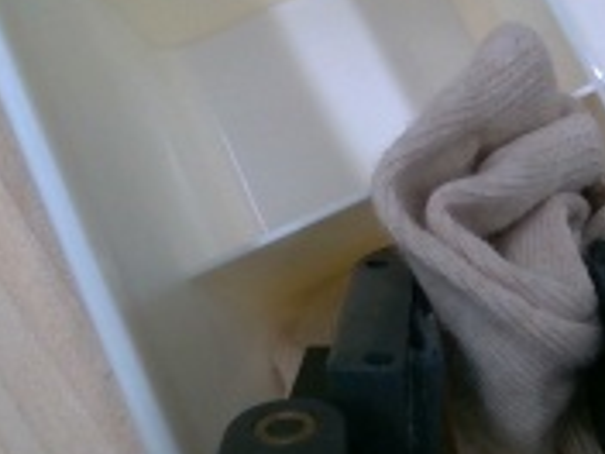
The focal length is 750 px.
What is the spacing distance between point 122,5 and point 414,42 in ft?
0.186

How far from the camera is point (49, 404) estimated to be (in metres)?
0.157

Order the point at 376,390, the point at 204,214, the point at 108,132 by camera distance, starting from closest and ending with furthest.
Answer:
the point at 376,390 → the point at 108,132 → the point at 204,214

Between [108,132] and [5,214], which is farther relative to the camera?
[5,214]

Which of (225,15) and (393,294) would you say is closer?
(393,294)

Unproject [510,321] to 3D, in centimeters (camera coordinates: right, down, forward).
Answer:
(2.3, 1.0, 8.0)

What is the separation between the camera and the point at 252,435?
6.7cm

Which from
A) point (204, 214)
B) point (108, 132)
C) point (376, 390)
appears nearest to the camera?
point (376, 390)

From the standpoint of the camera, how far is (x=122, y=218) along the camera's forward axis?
0.098 metres

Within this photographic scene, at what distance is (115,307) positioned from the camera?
0.080 meters

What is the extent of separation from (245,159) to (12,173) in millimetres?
48

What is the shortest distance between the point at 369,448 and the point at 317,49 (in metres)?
0.107

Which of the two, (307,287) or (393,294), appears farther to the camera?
(307,287)

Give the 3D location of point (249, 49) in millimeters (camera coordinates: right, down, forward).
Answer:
(-10, -37, 162)

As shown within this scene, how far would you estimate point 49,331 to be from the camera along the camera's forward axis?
160 millimetres

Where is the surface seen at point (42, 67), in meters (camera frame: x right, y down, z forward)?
(-0.030, -0.019, 0.095)

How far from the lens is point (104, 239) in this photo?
8.7 centimetres

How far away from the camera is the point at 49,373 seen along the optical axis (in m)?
0.158

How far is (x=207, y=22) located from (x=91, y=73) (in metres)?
0.050

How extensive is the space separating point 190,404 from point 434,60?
0.330 ft

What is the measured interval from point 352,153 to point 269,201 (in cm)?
1.9

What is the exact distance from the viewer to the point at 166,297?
0.100 metres

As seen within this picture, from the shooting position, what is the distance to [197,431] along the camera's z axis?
0.237ft
